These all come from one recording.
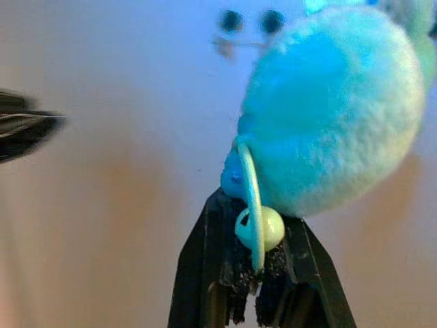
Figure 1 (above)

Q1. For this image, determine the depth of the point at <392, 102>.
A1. 0.068 metres.

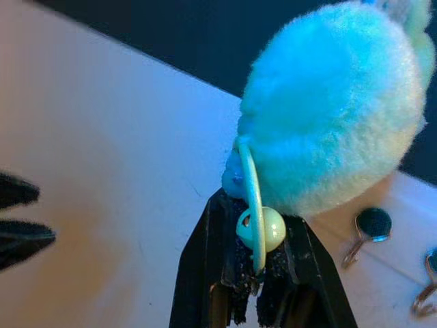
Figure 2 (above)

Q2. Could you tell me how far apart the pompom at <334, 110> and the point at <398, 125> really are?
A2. 0.018 metres.

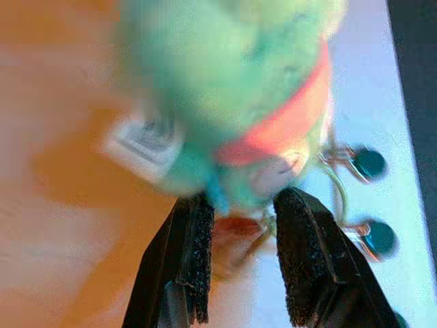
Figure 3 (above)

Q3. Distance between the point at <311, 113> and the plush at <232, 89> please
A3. 0.027 metres.

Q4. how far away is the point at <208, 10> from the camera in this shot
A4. 0.064 metres.

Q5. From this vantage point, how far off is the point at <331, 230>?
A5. 0.078 metres.

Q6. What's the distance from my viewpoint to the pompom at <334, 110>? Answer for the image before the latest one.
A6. 0.073 metres.

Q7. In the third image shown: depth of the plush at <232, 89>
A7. 0.068 metres.

